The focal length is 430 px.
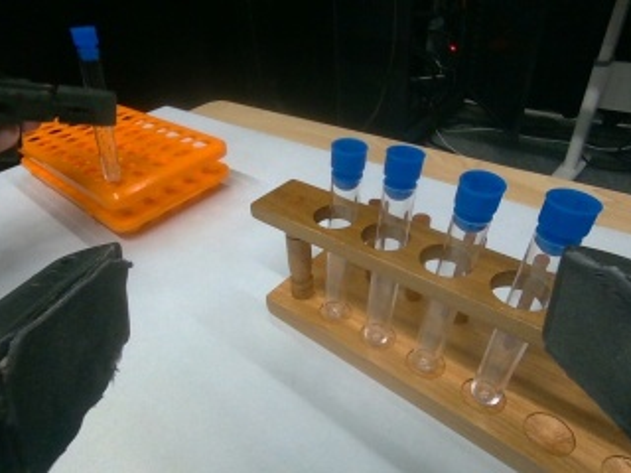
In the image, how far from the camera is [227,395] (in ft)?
0.768

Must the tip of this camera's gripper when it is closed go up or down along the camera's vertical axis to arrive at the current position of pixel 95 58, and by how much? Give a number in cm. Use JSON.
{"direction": "up", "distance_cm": 13.3}

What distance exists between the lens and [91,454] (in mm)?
210

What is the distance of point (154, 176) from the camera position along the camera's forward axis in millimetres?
350

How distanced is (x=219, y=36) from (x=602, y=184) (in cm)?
144.0

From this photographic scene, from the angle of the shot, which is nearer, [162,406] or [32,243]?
[162,406]

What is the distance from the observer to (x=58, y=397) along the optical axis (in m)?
0.064

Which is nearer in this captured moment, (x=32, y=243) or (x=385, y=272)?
(x=385, y=272)

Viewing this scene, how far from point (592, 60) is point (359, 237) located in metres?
2.131

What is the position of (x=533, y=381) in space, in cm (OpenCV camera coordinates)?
(10.7, 7.1, 21.6)

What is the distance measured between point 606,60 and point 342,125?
0.853 meters

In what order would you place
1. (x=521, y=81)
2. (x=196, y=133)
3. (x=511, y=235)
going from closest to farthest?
1. (x=511, y=235)
2. (x=196, y=133)
3. (x=521, y=81)

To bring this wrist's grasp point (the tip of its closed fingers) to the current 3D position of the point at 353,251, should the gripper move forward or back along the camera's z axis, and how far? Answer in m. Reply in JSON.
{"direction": "forward", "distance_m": 0.084}

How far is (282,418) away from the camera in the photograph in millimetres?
221

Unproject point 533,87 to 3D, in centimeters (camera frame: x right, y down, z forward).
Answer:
(99.1, -68.0, 200.6)

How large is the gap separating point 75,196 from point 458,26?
196.5 centimetres

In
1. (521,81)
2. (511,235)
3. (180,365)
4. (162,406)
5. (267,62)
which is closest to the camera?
(162,406)

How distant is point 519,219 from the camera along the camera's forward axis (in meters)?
0.349

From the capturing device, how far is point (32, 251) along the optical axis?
356 millimetres

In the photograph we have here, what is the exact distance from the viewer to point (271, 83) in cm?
166.1

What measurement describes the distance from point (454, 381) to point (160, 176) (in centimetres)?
27.0

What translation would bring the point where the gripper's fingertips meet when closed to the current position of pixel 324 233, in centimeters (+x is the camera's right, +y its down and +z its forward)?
(0.2, -0.8, 9.3)

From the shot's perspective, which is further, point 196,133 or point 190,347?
point 196,133

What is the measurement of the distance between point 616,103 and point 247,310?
1.616 m

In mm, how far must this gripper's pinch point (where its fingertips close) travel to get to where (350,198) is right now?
93

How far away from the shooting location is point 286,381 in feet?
0.785

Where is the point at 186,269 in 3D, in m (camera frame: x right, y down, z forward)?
(-0.099, 0.025, 0.324)
